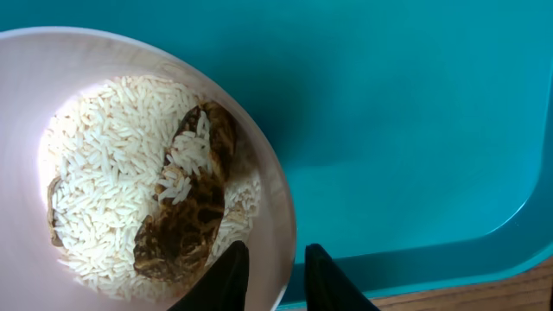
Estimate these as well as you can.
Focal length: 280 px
Should you shift left or right to be lined up with the teal serving tray near (389, 130)? Answer in a sentence. From the hand's current position, the teal serving tray near (389, 130) is to the right.
how far is the pale pink bowl near (26, 155) off the gripper centerline, left or right (mm)? Answer in a sentence. To be in line with the pale pink bowl near (26, 155), the fingertips should slide 97 millimetres to the left.
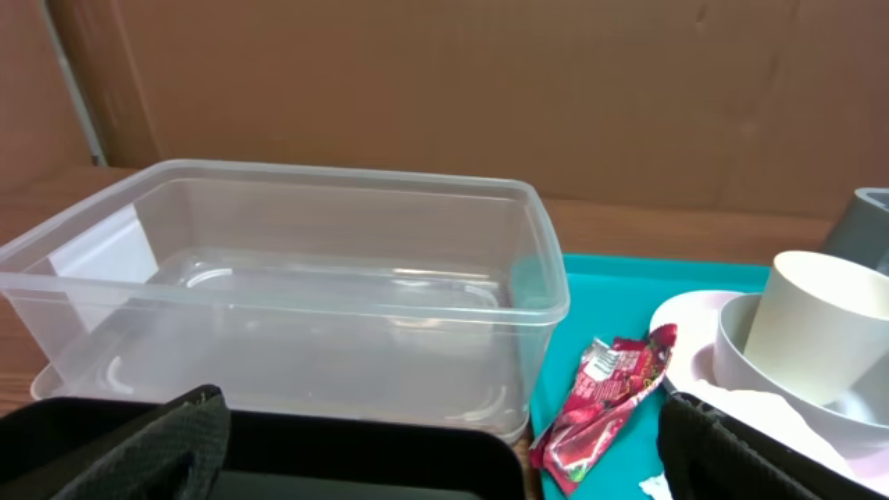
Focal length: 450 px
Should you shift left or right to be lined up with the napkin near (764, 415)? Answer in a sentence. From the hand's current position, the napkin near (764, 415) is to the right.
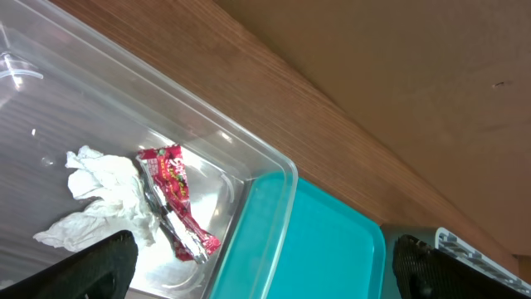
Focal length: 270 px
Should you shift left or right to be lined up with the napkin near (99, 195)? Answer in a sentence. From the hand's current position, the napkin near (99, 195) is to the left.
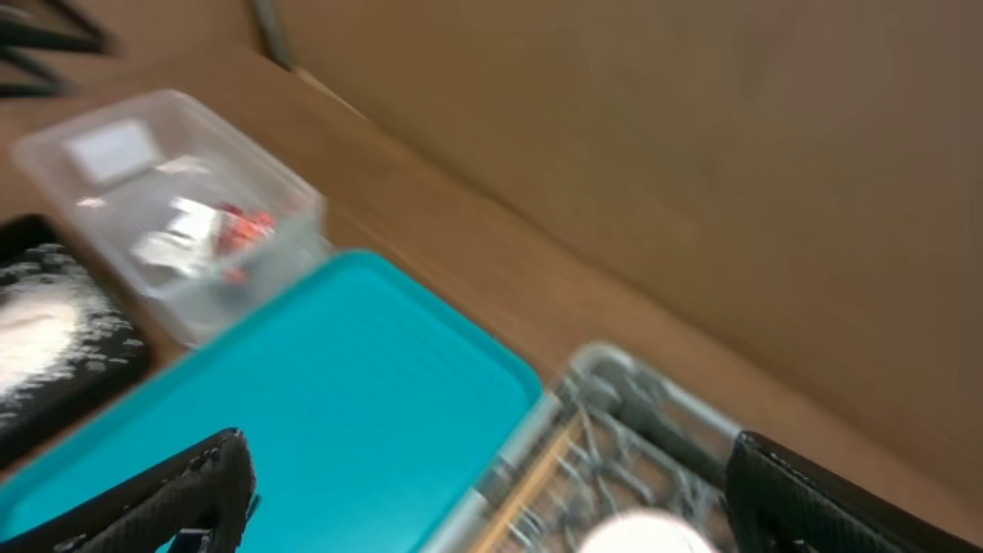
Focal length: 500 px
Should you shift left or right to be lined up with the teal tray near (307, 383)? Answer in a sentence. From the hand's current position, the teal tray is to the left.
